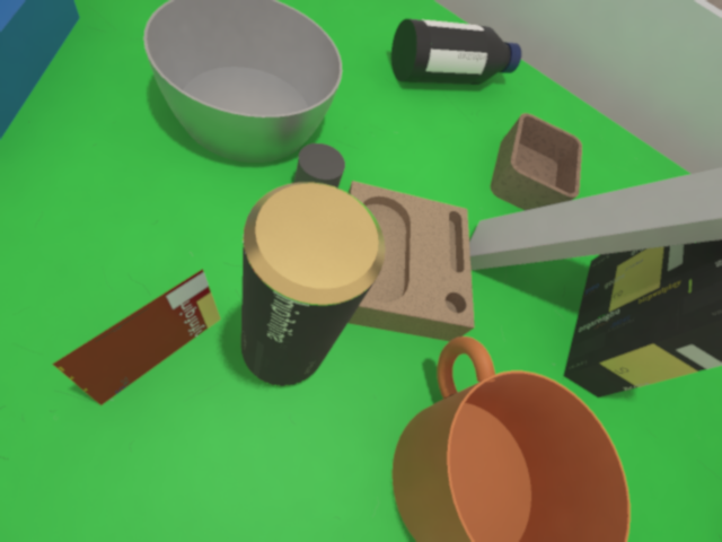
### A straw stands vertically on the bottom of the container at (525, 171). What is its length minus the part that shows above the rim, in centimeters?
3.1 centimeters

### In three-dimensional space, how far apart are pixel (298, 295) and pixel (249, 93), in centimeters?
28.0 centimeters

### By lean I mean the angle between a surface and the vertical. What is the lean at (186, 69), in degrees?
20°

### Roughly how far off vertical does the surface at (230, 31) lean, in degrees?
14°

